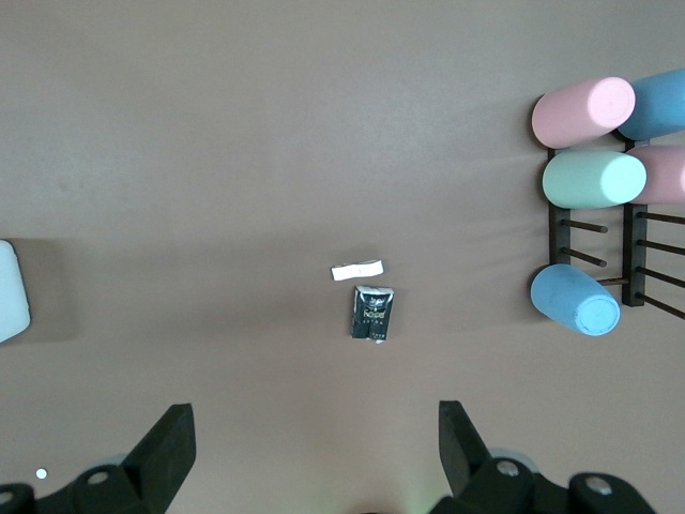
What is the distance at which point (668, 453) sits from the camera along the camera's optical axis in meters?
0.666

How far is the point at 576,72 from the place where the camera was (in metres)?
0.550

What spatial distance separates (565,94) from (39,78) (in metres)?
0.690

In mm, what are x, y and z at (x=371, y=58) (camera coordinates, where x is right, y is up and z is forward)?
(36, 268, 551)

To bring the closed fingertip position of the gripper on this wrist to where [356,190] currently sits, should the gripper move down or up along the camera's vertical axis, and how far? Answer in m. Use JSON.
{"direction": "up", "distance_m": 0.157}

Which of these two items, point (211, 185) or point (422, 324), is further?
point (422, 324)

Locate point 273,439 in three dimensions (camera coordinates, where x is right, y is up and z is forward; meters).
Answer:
(-0.116, -0.292, 0.667)

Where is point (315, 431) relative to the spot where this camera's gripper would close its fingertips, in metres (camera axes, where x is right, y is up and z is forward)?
(-0.037, -0.217, 0.499)

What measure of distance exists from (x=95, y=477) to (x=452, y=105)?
1.864ft

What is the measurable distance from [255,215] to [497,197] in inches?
13.60

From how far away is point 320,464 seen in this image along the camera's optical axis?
67.5 centimetres

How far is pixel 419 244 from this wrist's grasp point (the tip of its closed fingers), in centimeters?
46.0

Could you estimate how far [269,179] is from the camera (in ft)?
1.917

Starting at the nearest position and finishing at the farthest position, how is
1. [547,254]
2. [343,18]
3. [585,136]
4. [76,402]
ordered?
[585,136] → [343,18] → [547,254] → [76,402]

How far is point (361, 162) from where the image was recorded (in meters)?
0.578

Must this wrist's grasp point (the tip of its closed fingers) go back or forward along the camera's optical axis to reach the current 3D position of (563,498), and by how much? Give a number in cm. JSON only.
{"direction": "back", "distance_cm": 6.5}

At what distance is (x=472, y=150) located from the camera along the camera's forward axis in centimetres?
57.3

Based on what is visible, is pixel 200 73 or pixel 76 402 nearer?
pixel 200 73

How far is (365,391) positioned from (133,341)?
1.207 ft

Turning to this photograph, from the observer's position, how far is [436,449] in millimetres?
668

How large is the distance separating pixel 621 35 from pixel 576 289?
1.117 ft

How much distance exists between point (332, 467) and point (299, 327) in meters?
0.248

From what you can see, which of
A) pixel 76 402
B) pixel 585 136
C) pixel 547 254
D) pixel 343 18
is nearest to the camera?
pixel 585 136

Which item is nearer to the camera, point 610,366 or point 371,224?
point 371,224

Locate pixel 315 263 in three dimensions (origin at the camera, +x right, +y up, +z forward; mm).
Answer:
(-44, -8, 609)

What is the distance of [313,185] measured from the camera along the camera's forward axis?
58.6 centimetres

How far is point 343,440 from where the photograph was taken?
66.6cm
